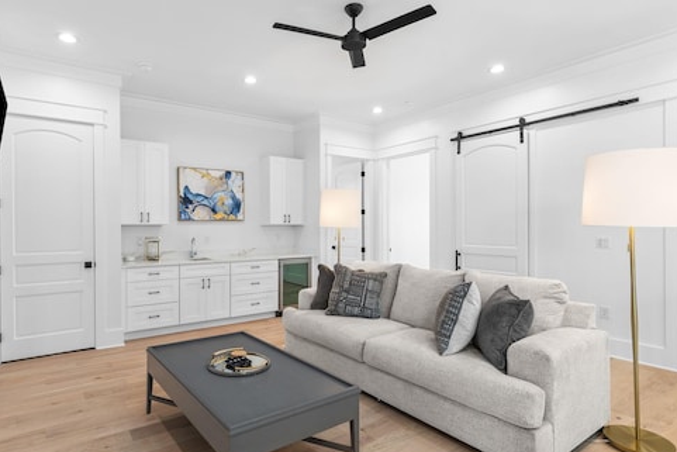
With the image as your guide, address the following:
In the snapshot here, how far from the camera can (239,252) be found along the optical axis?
18.8ft

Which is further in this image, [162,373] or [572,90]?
[572,90]

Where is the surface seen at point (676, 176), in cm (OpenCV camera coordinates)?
(176, -26, 235)

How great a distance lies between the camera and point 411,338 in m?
2.85

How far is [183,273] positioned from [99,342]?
3.73 ft

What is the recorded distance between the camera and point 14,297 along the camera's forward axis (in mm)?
3544

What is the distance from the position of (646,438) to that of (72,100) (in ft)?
17.0

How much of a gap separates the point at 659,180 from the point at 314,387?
2115mm

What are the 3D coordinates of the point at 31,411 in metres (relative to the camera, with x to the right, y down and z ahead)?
(-2.10, 1.27, 2.61)

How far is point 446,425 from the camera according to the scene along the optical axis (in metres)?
2.43

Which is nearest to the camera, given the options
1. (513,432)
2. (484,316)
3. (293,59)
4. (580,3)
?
(513,432)

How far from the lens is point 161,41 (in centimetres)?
345

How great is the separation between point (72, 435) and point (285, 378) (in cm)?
139

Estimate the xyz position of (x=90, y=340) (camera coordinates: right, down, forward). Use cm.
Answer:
(-253, 116, 396)

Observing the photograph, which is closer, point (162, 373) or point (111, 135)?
point (162, 373)

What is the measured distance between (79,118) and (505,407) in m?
4.30

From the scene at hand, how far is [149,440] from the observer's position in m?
2.32

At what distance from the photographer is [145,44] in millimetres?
3482

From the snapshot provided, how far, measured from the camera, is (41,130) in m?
3.70

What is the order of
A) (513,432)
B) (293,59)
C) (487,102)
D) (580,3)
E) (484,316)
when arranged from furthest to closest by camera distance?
(487,102) > (293,59) > (580,3) > (484,316) > (513,432)

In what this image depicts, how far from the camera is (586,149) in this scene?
426 cm

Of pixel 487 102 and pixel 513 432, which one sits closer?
pixel 513 432

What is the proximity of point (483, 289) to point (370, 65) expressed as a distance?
245 cm
